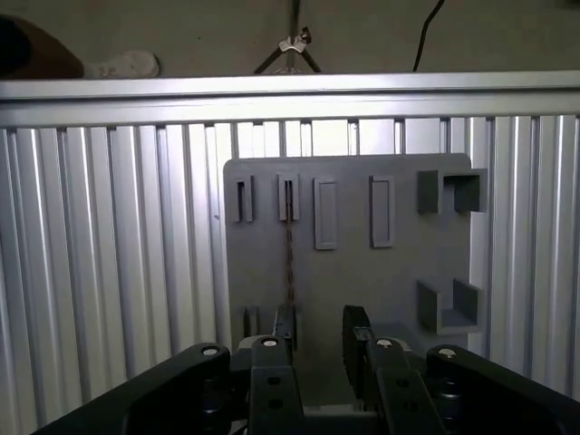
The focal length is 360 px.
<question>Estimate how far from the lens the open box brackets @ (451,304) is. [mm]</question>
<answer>Approximately 308 millimeters.</answer>
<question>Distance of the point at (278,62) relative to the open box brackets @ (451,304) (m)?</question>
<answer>My estimate is 0.708 meters.</answer>
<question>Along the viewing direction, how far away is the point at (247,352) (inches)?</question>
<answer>It's roughly 4.6 inches from the lens.</answer>
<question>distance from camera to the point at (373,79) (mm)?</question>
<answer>Close to 295 millimeters.</answer>
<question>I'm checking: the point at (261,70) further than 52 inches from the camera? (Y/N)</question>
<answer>N</answer>
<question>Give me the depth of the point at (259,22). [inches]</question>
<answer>The camera is 39.7 inches from the point at (259,22).</answer>
